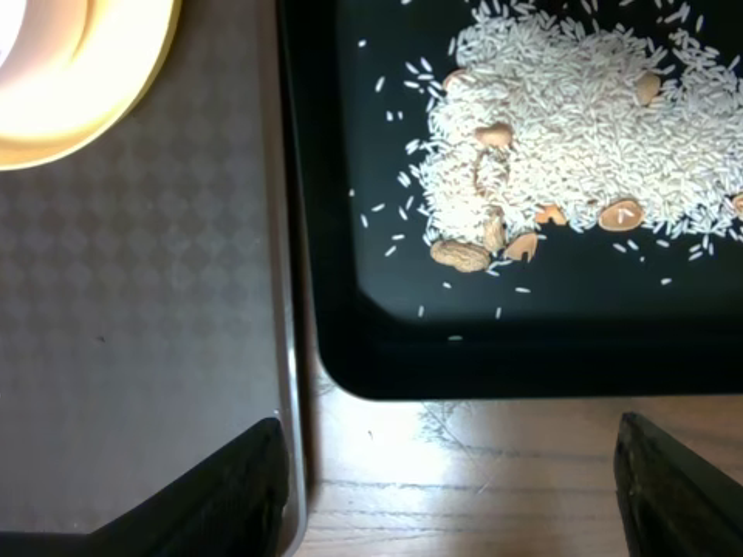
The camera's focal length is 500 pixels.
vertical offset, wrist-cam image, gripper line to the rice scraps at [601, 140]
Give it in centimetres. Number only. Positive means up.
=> 3.4
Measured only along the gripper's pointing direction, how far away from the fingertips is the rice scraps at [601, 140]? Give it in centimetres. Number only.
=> 15.2
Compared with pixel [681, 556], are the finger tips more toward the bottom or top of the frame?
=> top
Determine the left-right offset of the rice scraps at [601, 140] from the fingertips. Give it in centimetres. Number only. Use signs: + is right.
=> 6.9
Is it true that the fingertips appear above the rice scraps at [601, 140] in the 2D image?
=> no
